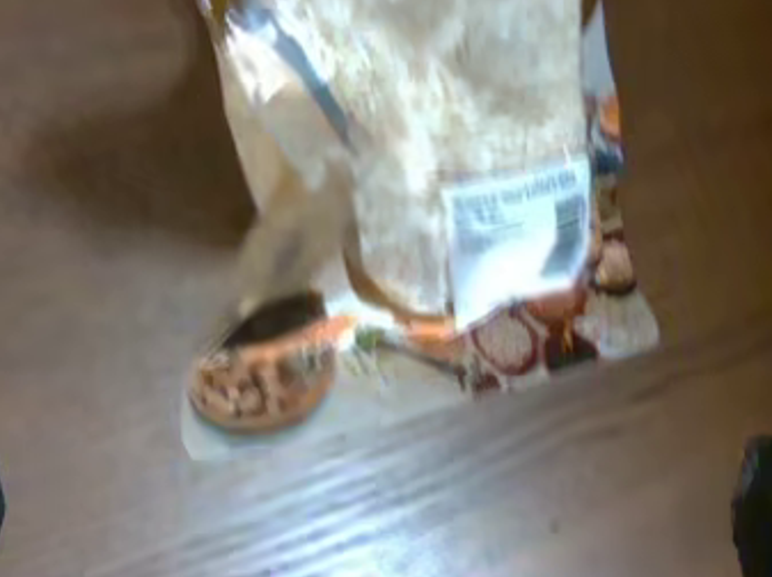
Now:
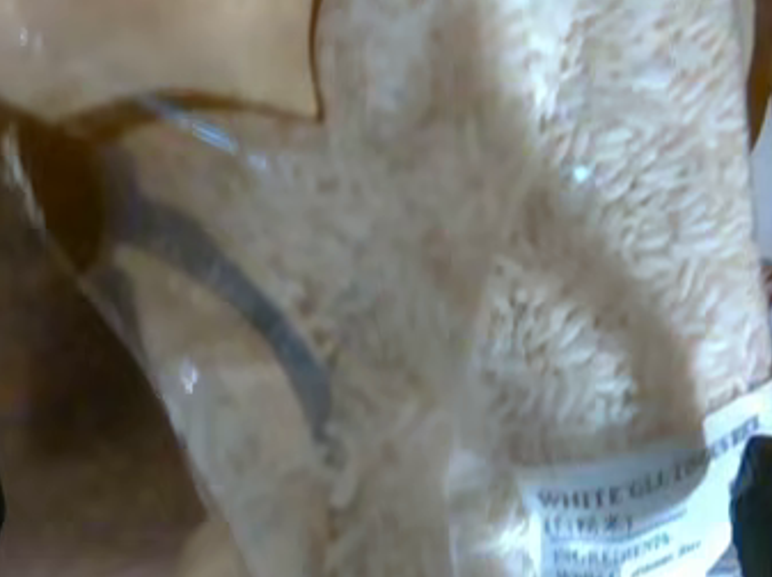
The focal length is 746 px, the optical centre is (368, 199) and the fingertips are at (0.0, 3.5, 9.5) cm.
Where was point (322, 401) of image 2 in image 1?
[345, 133]
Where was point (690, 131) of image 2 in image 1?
[548, 6]
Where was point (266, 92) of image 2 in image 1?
out of view
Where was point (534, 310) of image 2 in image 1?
[458, 98]
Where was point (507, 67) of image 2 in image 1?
out of view
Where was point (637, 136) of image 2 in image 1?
[518, 5]
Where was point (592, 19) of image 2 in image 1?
out of view
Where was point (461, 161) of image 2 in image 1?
[424, 8]
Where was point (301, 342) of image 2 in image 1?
[335, 102]
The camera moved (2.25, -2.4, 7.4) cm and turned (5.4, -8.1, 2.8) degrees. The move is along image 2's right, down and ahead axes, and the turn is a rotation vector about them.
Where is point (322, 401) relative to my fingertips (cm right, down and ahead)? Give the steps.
Same point in image 1: (345, 133)
Lens distortion: small
Corrected for the turn = (345, 133) rotated by (-5.4, 8.1, -2.8) degrees = (449, 202)
Parallax in y = 202 - 401 = -199 px
Pixels from centre = 202 - 199 = 3 px
Depth = (focal length * move down - pixels from centre * move ahead) / parallax = (746 * (-2.4) - 3 * 7.4) / (-199) = (-1790.4 - 22.2) / (-199) = -1812.6 / (-199) = 9.1 cm
Right of the camera = (x - centre x) * depth / focal length = (322 - 368) * 9.1 / 746 = -0.6 cm
Down from the camera = (y - centre y) * depth / focal length = (401 - 199) * 9.1 / 746 = 2.5 cm
Offset = (right, down, depth) - fingertips = (-0.6, 2.5, 9.1) - (0.0, 3.5, 9.5) = (-0.6, -1.0, -0.4) cm
Is that point where the fingertips would close? maybe
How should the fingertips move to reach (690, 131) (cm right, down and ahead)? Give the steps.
Same point in image 1: (548, 6)
Lens distortion: small
Corrected for the turn = (548, 6) rotated by (-5.4, 8.1, -2.8) degrees = (651, 61)
Parallax in y = 61 - 131 = -70 px
Pixels from centre = 61 - 199 = -138 px
Depth = (focal length * move down - pixels from centre * move ahead) / parallax = (746 * (-2.4) - (-138) * 7.4) / (-70) = (-1790.4 - (-1021.2)) / (-70) = -769.2 / (-70) = 11.0 cm
Right of the camera = (x - centre x) * depth / focal length = (690 - 368) * 11.0 / 746 = 4.7 cm
Down from the camera = (y - centre y) * depth / focal length = (131 - 199) * 11.0 / 746 = -1.0 cm
Offset = (right, down, depth) - fingertips = (4.7, -1.0, 11.0) - (0.0, 3.5, 9.5) = (4.7, -4.5, 1.5) cm
Is that point where the fingertips would close? no
